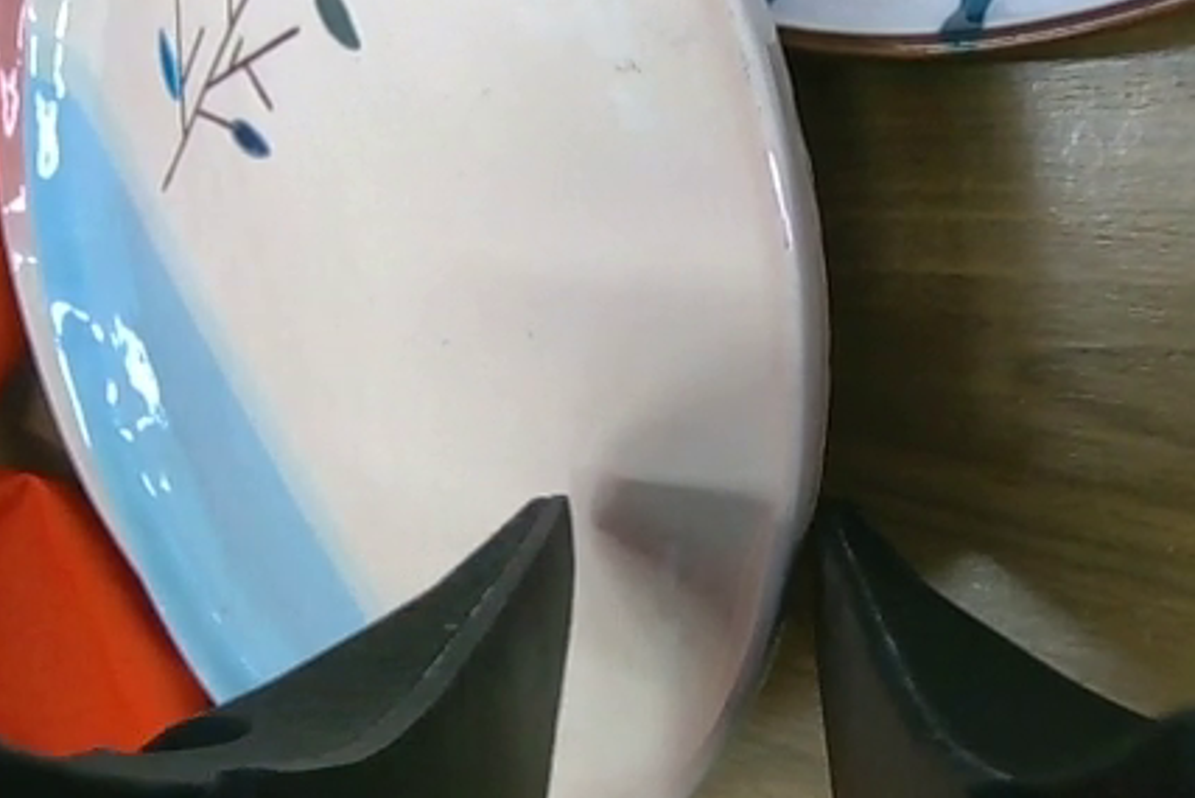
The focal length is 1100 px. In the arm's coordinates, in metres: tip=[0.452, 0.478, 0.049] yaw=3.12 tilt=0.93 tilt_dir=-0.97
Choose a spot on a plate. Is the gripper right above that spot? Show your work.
Plate: pixel (409, 222)
Spot straight below the gripper: (692, 524)
Error right in the image ≈ -0.058 m
Error up in the image ≈ 0.041 m
Image right, in the arm's axes = (cos(yaw), sin(yaw)) = (cos(3.12), sin(3.12)) = (-1.000, 0.022)
Image up, in the arm's axes = (-sin(yaw), cos(yaw)) = (-0.022, -1.000)
Move = error right × image right + error up × image up = -0.058 × (-1.000, 0.022) + 0.041 × (-0.022, -1.000) = (0.057, -0.042) m
Goal = tip + move = (0.452, 0.478) + (0.057, -0.042) = (0.509, 0.436) m
Length of the move = √(0.057² + (-0.042)²) = 0.071 m
Lined up (within 0.02 m)? 0.071 ≥ 0.02, so no
